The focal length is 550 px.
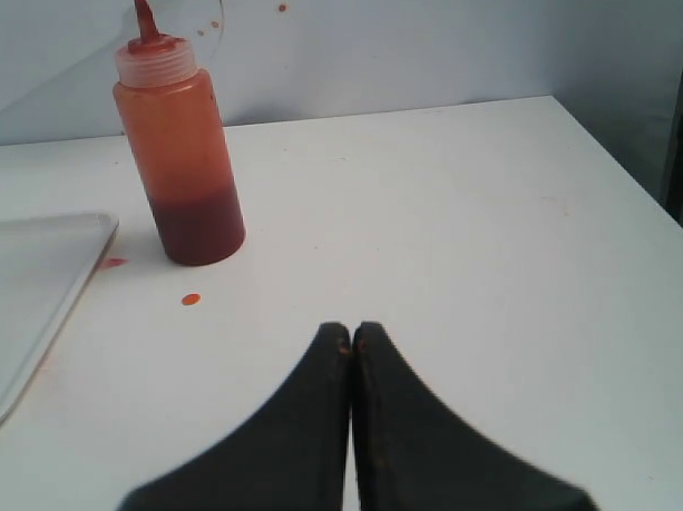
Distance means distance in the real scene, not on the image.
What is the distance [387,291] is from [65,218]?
325 mm

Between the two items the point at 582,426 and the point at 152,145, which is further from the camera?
the point at 152,145

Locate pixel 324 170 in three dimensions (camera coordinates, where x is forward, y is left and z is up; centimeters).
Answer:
(57.0, 1.7, 8.8)

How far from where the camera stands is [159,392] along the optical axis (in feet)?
1.121

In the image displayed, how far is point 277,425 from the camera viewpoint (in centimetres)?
7.6

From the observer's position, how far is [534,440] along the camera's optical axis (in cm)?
29.4

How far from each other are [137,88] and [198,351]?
18.3 cm

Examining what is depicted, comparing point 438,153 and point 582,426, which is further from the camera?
point 438,153

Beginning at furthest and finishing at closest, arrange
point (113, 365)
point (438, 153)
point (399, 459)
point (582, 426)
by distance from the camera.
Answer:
point (438, 153), point (113, 365), point (582, 426), point (399, 459)

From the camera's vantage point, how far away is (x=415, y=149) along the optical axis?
1.949 ft

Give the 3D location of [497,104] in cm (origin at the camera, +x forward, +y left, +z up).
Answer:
(68.2, -19.5, 18.9)

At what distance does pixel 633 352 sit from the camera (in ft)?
1.107

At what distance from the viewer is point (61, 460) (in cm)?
30.9

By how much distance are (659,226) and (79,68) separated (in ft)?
2.065

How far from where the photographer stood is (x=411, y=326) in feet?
1.216

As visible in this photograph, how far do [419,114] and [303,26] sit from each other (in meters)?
0.173

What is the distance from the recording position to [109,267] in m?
0.458

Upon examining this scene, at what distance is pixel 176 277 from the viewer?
1.439 ft

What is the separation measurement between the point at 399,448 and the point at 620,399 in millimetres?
289

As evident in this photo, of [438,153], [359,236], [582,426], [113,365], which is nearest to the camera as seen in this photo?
[582,426]

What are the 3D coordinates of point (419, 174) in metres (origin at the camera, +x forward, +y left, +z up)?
(0.546, -0.078, 0.081)

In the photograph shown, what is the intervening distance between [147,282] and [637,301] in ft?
1.174
